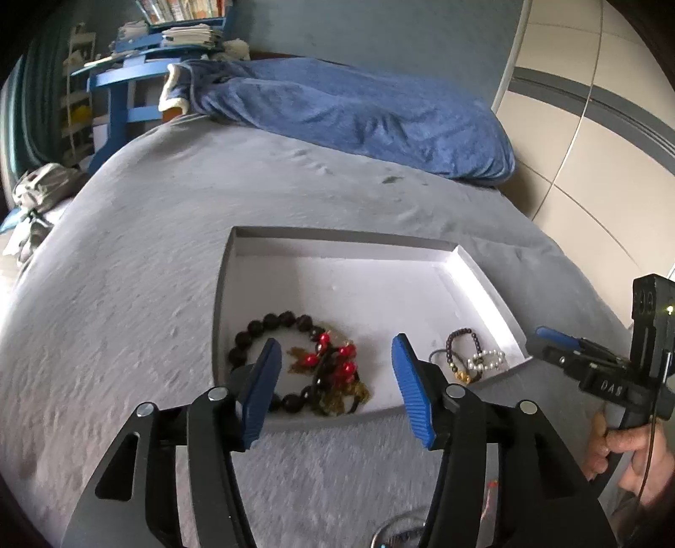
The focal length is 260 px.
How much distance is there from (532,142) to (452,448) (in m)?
1.90

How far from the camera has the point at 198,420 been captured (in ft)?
0.21

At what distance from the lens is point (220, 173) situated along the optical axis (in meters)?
0.41

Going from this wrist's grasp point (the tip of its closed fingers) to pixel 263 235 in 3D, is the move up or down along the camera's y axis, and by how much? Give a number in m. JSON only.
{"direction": "up", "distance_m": 0.080}

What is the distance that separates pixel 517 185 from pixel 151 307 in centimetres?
188.8

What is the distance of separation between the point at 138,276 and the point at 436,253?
14.06 inches

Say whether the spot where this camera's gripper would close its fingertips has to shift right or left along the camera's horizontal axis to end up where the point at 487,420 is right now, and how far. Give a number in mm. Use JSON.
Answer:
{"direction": "right", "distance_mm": 46}

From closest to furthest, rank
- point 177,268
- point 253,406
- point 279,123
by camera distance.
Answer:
point 253,406 < point 177,268 < point 279,123

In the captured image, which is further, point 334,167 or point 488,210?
point 488,210

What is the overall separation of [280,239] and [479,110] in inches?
43.40

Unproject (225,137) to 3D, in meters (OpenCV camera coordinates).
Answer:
(-0.310, -0.389, 0.591)

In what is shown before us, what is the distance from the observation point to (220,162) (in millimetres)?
451

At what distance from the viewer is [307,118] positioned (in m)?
0.74

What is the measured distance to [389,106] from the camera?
32.60 inches

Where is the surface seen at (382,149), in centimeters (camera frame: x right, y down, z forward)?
(15.6, -44.9, 81.3)

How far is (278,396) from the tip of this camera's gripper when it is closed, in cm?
7.0

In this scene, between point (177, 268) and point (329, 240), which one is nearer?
point (177, 268)

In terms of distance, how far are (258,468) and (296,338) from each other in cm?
11.0

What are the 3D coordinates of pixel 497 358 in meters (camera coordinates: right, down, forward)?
(0.152, 0.076, 0.207)

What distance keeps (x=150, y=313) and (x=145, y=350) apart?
37mm

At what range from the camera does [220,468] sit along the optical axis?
0.157ft

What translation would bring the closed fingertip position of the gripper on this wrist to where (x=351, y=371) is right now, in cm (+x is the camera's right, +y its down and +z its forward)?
(1.0, 3.5, 5.8)

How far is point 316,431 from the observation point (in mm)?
156

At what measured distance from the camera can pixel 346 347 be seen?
7.94 inches

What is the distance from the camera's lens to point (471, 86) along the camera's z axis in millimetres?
1311

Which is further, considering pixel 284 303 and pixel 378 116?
pixel 378 116

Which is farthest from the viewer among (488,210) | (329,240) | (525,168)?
(525,168)
